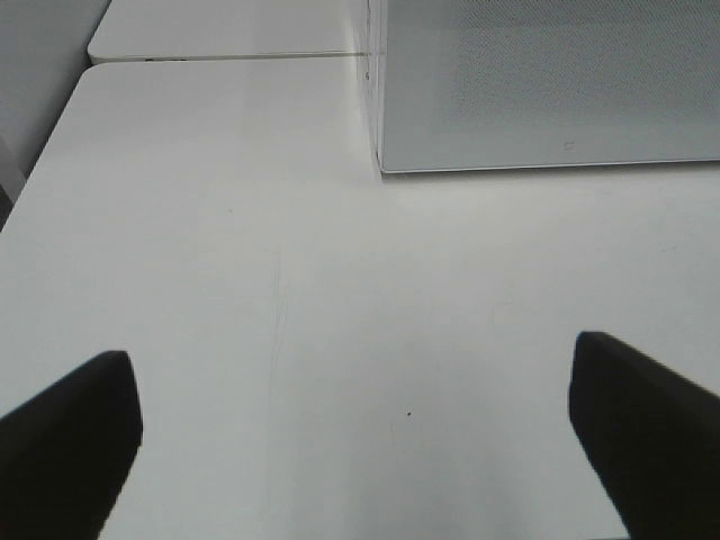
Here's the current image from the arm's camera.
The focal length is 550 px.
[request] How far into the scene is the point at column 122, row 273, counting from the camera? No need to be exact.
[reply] The point at column 122, row 273 sits about 47 cm away.
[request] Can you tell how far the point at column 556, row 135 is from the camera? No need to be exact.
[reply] It's 51 cm away.
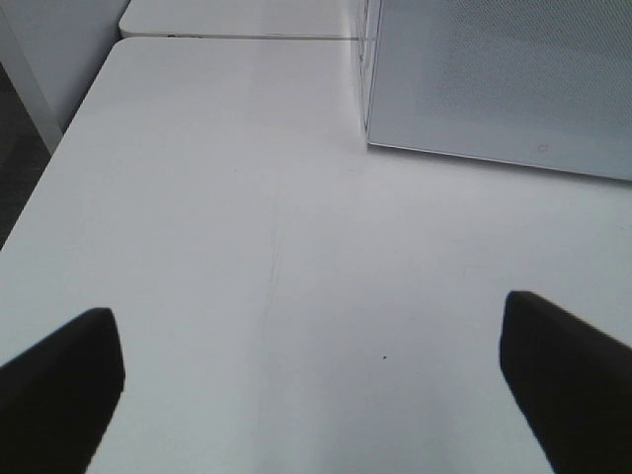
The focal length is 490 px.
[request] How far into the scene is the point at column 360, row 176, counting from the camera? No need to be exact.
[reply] The point at column 360, row 176 sits about 50 cm away.
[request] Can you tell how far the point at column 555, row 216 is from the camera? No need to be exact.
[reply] It's 46 cm away.
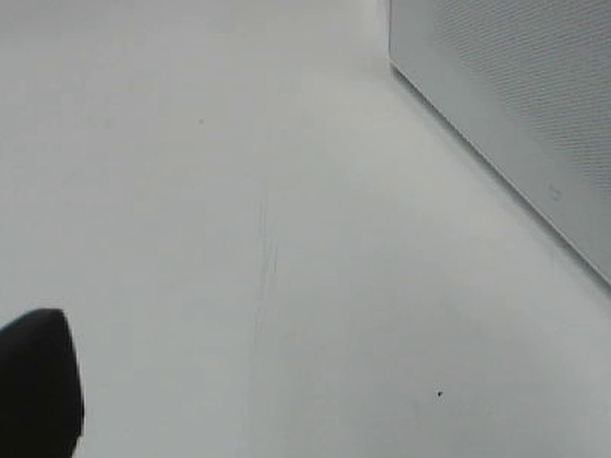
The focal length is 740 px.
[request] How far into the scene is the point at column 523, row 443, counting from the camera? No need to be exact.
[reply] The point at column 523, row 443 sits about 36 cm away.
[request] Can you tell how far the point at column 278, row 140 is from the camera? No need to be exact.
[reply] It's 50 cm away.
